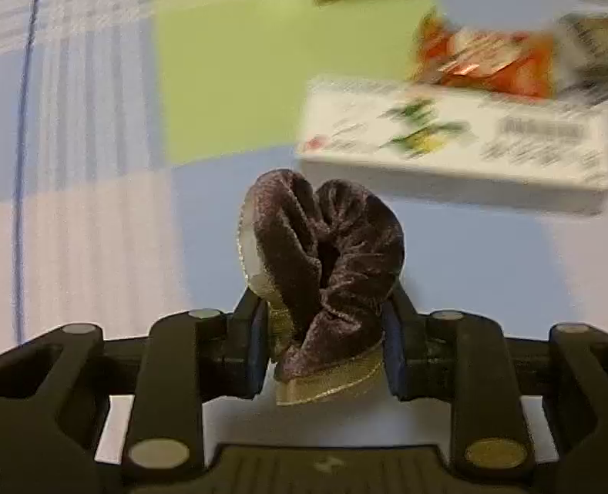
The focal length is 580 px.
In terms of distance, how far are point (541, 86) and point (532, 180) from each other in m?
0.06

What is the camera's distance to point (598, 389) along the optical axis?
0.07 meters

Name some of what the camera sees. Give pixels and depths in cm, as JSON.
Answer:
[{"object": "checked bench", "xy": [98, 62], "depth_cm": 26.2}]

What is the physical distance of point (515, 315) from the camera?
0.694ft

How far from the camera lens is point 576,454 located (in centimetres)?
6.1

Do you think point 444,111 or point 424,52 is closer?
point 444,111

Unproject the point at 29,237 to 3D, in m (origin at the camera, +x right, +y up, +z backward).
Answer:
(-0.117, 0.000, -0.227)

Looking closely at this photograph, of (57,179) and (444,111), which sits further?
(57,179)

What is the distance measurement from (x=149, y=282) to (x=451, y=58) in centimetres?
16.1

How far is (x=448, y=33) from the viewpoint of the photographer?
0.24 metres

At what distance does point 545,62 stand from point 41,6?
0.885 feet

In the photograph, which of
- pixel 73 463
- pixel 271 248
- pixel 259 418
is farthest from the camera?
pixel 259 418

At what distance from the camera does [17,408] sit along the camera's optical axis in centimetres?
7.0

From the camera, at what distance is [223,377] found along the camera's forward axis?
106 millimetres

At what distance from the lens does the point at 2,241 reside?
0.23 m

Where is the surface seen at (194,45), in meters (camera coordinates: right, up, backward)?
(-0.054, 0.097, -0.265)

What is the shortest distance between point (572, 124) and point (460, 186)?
5.4cm

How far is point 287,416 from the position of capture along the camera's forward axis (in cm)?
20.1
